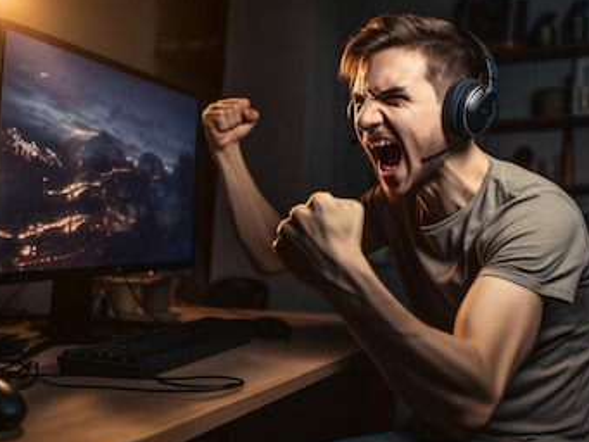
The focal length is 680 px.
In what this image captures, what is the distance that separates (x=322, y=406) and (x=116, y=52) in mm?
1557

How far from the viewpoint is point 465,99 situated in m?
1.13

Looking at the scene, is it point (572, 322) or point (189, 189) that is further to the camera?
point (189, 189)

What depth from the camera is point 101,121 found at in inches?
50.1

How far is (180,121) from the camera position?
5.06ft

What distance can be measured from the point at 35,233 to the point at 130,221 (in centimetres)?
27

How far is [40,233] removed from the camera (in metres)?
1.13

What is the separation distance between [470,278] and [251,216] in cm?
58

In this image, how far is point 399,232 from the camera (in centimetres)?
132

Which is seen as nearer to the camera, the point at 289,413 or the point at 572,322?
the point at 572,322

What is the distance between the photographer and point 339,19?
3.14 m

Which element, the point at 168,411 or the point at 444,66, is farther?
the point at 444,66

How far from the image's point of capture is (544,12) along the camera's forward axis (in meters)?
2.96

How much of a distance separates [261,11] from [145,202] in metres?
1.79

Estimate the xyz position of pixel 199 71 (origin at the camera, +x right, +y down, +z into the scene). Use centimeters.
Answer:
(-42, -67, 307)

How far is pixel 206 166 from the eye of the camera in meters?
3.27

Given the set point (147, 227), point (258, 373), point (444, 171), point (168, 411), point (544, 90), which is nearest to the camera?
point (168, 411)

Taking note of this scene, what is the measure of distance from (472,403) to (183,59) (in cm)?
241

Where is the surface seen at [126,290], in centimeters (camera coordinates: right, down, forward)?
(-40, 17, 168)

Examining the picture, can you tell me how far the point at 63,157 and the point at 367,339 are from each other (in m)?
0.64

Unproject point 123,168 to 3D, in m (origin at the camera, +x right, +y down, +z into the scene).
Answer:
(-0.33, -0.10, 1.34)

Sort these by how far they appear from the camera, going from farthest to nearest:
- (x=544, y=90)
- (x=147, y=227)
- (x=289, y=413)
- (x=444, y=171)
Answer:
(x=544, y=90) > (x=289, y=413) > (x=147, y=227) > (x=444, y=171)

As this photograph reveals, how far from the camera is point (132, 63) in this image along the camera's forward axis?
2.65m
